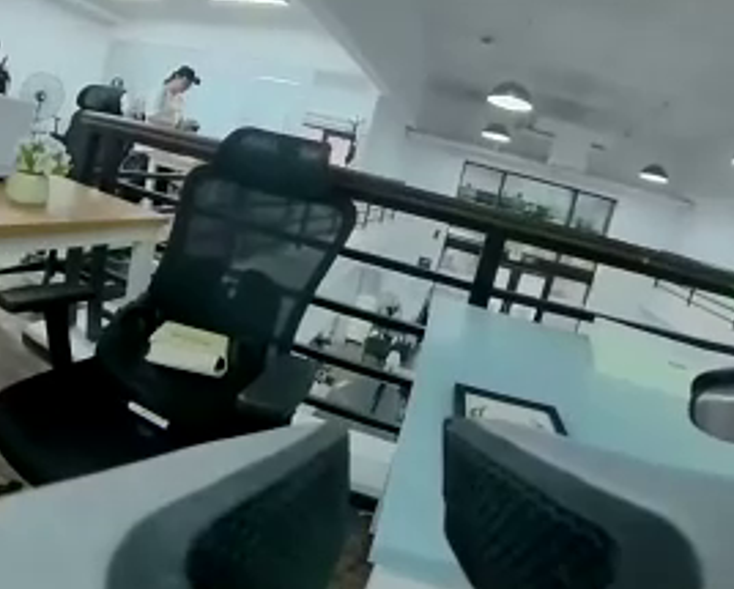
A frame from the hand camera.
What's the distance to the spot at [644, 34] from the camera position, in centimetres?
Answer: 327 centimetres
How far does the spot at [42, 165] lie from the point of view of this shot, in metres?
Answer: 0.89 metres
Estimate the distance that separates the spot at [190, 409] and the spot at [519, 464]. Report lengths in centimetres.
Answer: 83 centimetres
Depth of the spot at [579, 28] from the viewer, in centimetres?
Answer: 358 centimetres
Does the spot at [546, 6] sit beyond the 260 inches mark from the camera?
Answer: nope
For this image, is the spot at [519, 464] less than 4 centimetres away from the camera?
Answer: nope
